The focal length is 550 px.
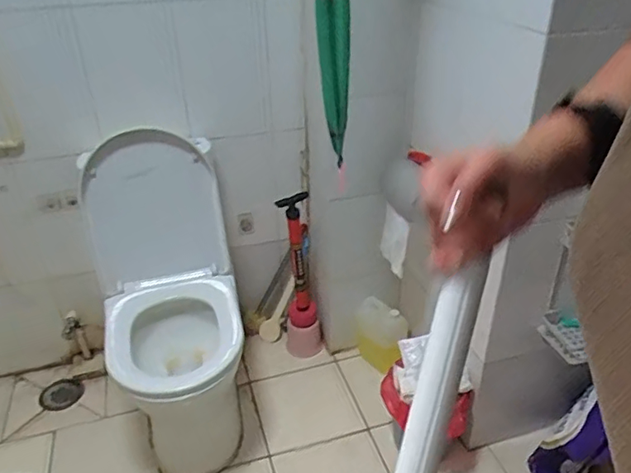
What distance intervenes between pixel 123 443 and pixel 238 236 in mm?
735

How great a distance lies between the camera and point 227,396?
1706 mm

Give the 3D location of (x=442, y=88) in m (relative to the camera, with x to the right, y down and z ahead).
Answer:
(0.354, -0.411, 1.535)

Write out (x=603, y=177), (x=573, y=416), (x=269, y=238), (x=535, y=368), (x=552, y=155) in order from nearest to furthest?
1. (x=603, y=177)
2. (x=552, y=155)
3. (x=573, y=416)
4. (x=535, y=368)
5. (x=269, y=238)

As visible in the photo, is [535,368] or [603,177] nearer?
[603,177]

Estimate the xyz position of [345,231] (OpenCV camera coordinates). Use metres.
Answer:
(0.101, -0.015, 1.871)

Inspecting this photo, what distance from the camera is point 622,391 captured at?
29.6 centimetres

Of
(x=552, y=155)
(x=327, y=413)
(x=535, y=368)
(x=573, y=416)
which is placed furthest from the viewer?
(x=327, y=413)

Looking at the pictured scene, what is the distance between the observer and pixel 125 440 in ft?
5.653

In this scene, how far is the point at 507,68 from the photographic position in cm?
158.7

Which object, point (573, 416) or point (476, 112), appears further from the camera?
point (476, 112)

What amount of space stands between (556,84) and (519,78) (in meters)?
0.607

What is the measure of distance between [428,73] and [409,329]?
80.1cm

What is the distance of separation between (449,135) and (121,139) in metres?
0.895

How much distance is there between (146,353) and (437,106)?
105.6 centimetres

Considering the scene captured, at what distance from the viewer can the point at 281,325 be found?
6.399 feet

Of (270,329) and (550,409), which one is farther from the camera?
(270,329)

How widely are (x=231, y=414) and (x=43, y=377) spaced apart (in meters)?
0.662

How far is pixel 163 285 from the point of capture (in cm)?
153.2

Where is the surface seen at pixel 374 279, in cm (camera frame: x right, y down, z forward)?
(19.0, 13.8, 178.9)

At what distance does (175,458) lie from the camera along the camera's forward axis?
1.540 meters

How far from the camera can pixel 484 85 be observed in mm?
1584

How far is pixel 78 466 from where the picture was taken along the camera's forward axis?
163.2cm
